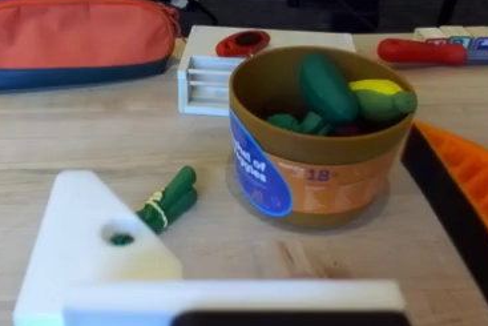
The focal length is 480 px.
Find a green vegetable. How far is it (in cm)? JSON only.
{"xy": [329, 97], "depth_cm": 36.5}
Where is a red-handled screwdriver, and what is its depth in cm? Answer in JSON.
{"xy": [396, 49], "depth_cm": 57.6}
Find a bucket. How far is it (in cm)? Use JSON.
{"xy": [311, 177], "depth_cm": 33.8}
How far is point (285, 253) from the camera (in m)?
0.36
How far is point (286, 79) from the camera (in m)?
0.43
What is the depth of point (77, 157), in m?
0.46
